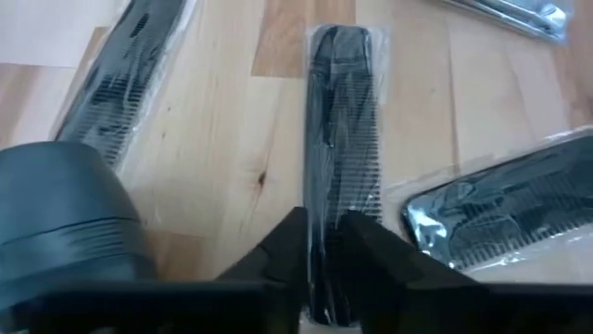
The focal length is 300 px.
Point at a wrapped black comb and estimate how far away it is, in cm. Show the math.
Position in the image: (342, 139)
Opposite edges: (303, 175), (380, 175)
Size in pixels = 380 − 303 = 77 px
Physical size ≈ 2.2 cm
Depth = focal length × physical size / size in pixels = 300 × 2.2 / 77 = 8.6 cm
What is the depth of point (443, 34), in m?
0.101
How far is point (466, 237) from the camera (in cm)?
8.4
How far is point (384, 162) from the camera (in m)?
0.088
